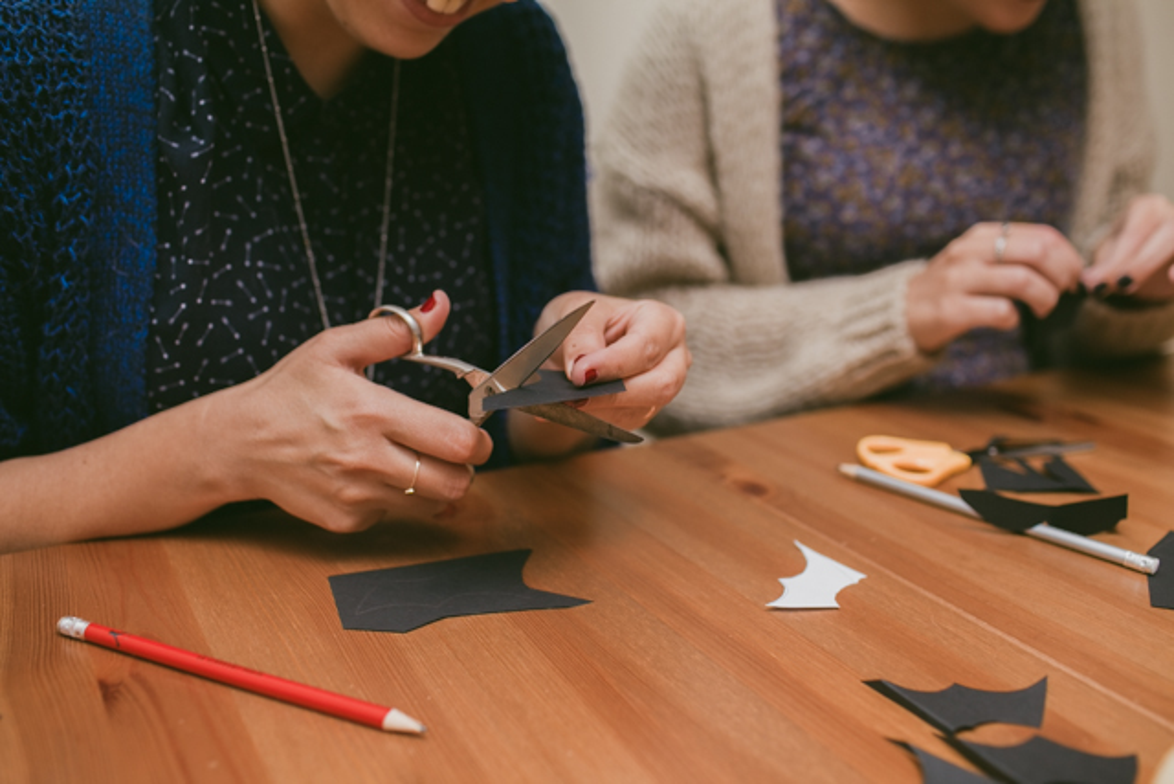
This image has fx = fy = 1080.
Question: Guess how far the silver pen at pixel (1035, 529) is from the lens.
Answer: about 59.1 cm

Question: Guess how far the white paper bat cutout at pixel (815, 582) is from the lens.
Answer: about 53.7 cm

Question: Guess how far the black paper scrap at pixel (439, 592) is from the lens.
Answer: about 52.1 cm

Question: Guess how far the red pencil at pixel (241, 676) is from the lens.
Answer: about 44.4 cm

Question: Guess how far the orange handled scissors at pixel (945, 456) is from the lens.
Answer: about 68.8 cm

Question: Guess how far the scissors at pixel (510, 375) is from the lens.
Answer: about 52.9 cm

